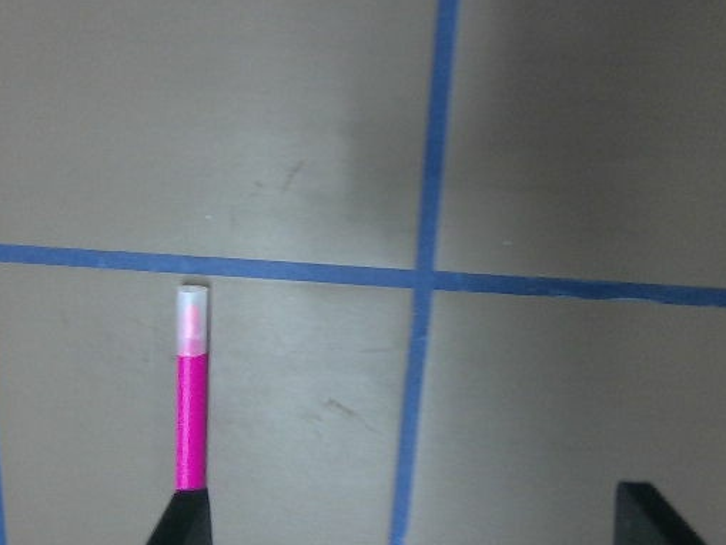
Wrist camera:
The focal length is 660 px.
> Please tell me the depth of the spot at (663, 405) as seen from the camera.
38.1 centimeters
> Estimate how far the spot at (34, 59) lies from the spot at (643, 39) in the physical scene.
31.7 centimeters
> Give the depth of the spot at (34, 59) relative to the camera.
35.1 centimeters
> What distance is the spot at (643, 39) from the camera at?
33.1 centimeters
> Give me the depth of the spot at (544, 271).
36.6 centimeters
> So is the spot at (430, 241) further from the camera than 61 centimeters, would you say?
no
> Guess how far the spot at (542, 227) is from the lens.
36.0 centimeters
